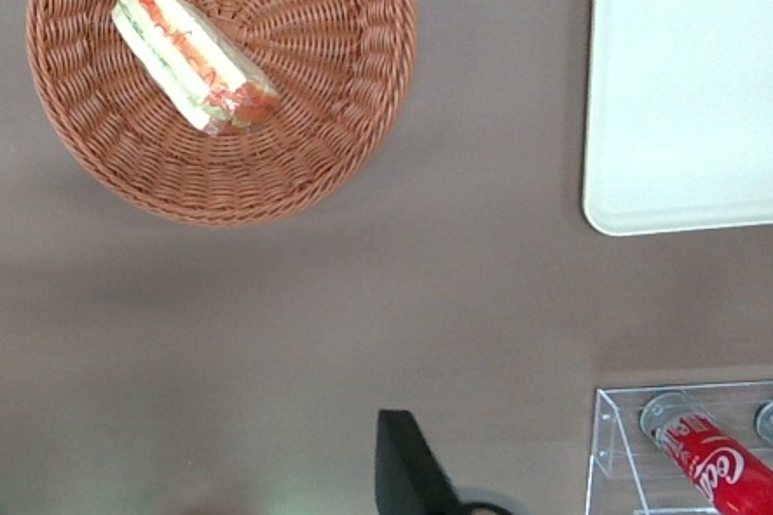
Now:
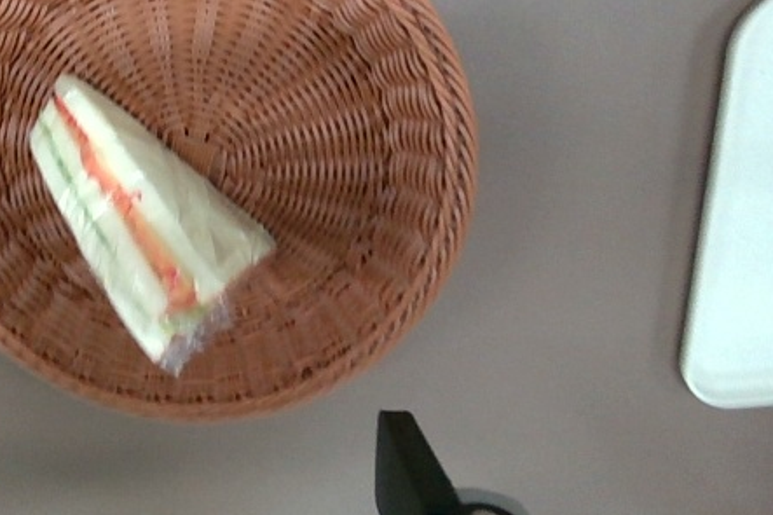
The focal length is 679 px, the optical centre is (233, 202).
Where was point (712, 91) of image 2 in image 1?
out of view
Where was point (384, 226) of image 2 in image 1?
[357, 85]
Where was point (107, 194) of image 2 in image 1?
[168, 34]
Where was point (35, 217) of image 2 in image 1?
[109, 79]
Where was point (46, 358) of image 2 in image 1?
[115, 175]
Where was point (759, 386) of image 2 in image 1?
[641, 222]
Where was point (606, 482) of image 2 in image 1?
[533, 307]
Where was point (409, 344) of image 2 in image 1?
[379, 187]
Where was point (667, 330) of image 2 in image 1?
[570, 177]
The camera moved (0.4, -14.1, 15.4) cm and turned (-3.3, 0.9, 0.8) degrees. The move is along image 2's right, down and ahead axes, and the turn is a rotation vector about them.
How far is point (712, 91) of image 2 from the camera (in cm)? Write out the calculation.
In image 1: out of view, so can't triangulate
Estimated depth ~ 37.6 cm
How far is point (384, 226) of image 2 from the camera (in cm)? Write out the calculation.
In image 1: (357, 85)
Lens distortion: small
Without the rotation = (357, 85) rotated by (3.3, -0.9, -0.8) degrees = (345, 43)
Disparity in y = 43 - 226 = -183 px
Pixels from centre = 43 - 202 = -159 px
Depth = (focal length * move down - pixels from centre * move ahead) / disparity = (679 * (-14.1) - (-159) * 15.4) / (-183) = (-9573.9 - (-2448.6)) / (-183) = -7125.3 / (-183) = 38.9 cm
